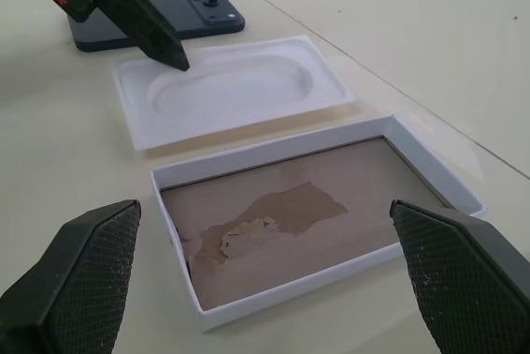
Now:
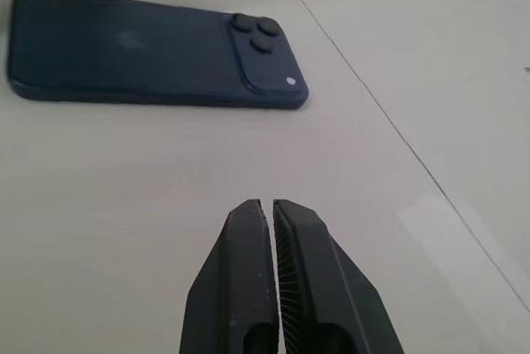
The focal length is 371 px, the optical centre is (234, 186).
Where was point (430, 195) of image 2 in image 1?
[333, 66]
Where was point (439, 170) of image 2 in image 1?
[339, 53]
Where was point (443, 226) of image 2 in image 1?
[342, 79]
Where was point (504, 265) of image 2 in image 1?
[389, 91]
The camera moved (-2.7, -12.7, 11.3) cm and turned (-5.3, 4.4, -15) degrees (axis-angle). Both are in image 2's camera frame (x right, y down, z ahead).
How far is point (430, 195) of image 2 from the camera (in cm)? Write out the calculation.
Same point in image 1: (333, 66)
Lens distortion: small
Without the rotation = (333, 66) rotated by (5.3, -4.4, 15) degrees = (338, 57)
Parallax in y = 57 - 195 = -138 px
Pixels from centre = 57 - 186 = -129 px
Depth = (focal length × move down - pixels from centre × move ahead) / parallax = (371 × (-12.7) - (-129) × 11.3) / (-138) = (-4711.7 - (-1457.7)) / (-138) = -3254 / (-138) = 23.6 cm
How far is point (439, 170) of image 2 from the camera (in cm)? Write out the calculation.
Same point in image 1: (339, 53)
Lens distortion: small
Without the rotation = (339, 53) rotated by (5.3, -4.4, 15) degrees = (348, 46)
Parallax in y = 46 - 170 = -124 px
Pixels from centre = 46 - 186 = -140 px
Depth = (focal length × move down - pixels from centre × move ahead) / parallax = (371 × (-12.7) - (-140) × 11.3) / (-124) = (-4711.7 - (-1582)) / (-124) = -3129.7 / (-124) = 25.2 cm
